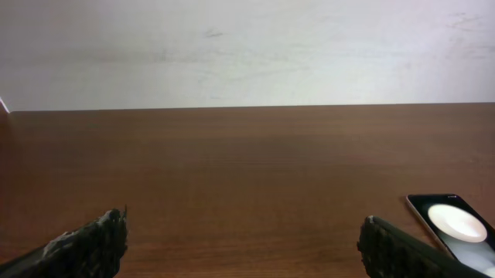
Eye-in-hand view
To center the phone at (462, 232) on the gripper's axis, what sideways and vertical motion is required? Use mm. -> right by 252 millimeters / down by 155 millimeters
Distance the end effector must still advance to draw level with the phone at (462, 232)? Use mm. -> 143 millimeters
